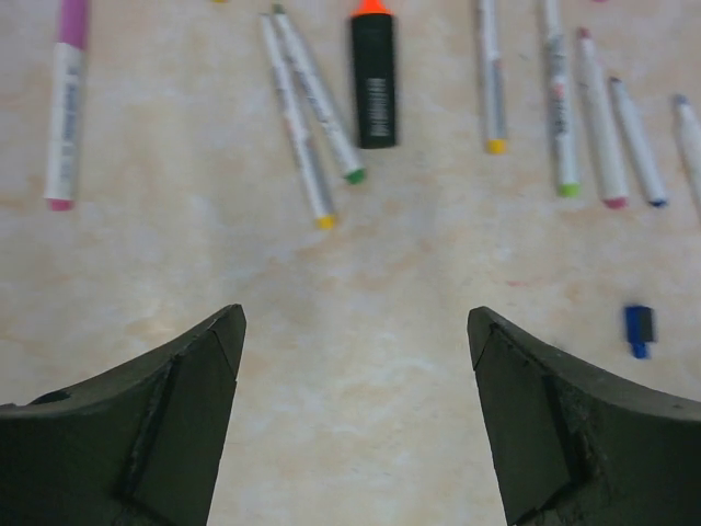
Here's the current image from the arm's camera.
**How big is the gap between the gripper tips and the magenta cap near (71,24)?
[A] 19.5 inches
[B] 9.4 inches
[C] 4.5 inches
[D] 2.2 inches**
B

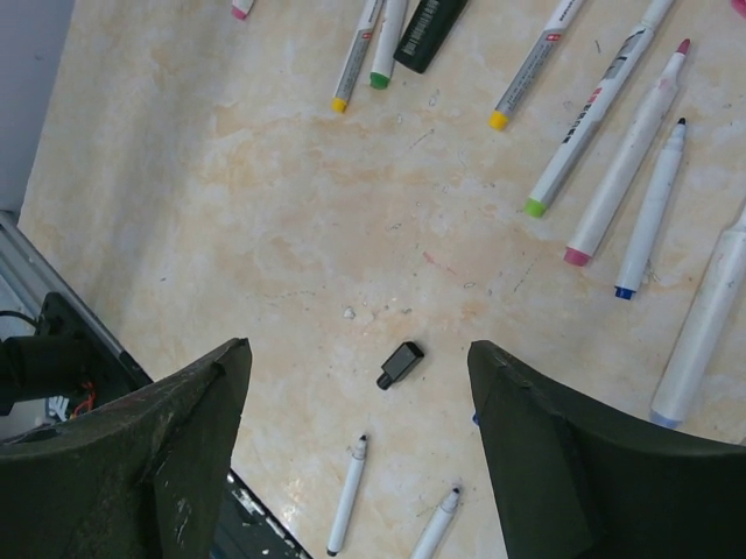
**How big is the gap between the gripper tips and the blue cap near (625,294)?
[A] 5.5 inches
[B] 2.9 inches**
A

